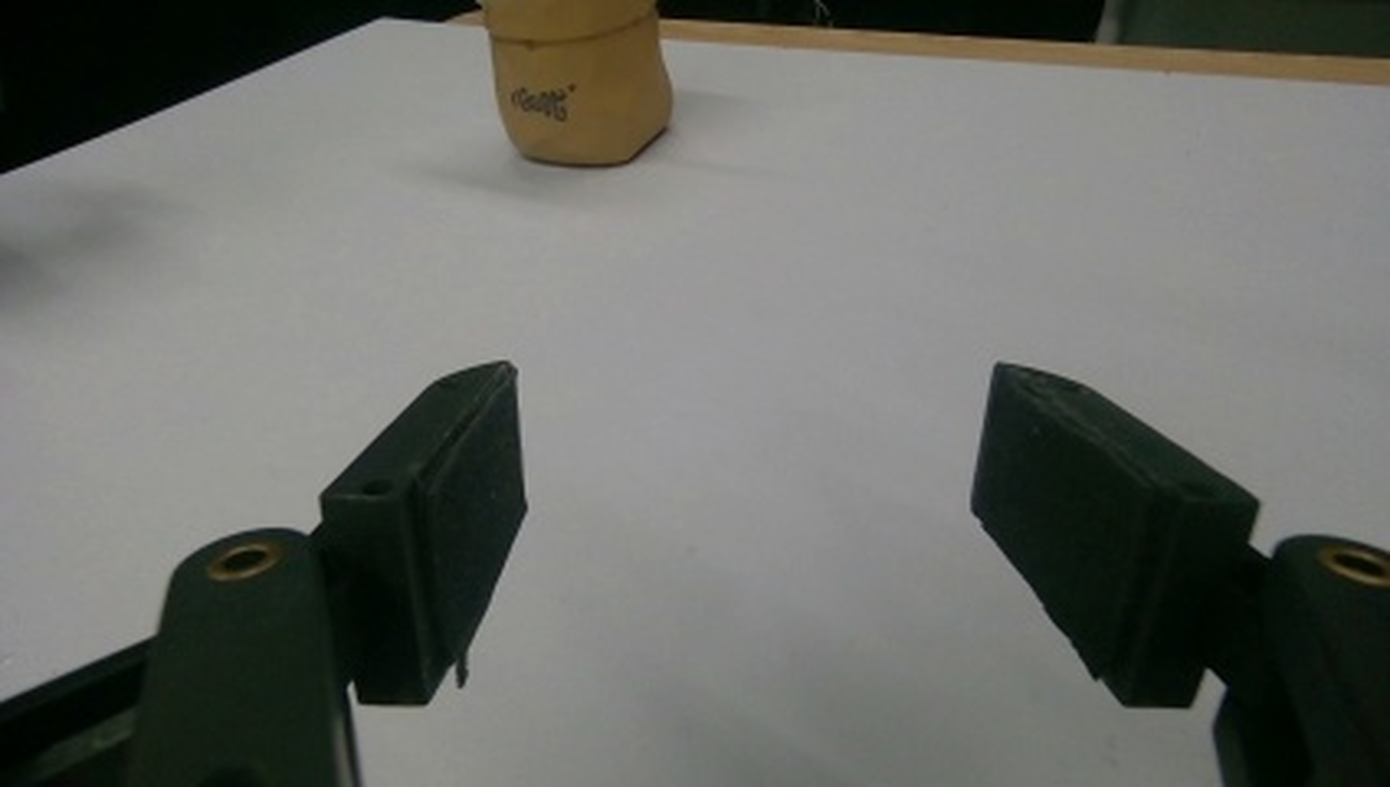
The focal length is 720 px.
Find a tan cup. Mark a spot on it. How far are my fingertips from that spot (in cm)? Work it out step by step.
Where the fingertips would meet: pixel (750, 434), depth ~ 11.2 cm
Tan cup: pixel (581, 80), depth ~ 30.7 cm
Forward = object depth - fingertip depth = 30.7 - 11.2 = 19.5 cm
Right of the fingertips ~ -5.7 cm
Down from the fingertips ~ -14.1 cm
Total distance = sqrt(forward**2 + right**2 + down**2) = sqrt(19.5**2 + (-5.7)**2 + (-14.1)**2) = 24.7 cm
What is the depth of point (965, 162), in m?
0.29
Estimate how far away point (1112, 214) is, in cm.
24.8
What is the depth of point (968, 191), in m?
0.27
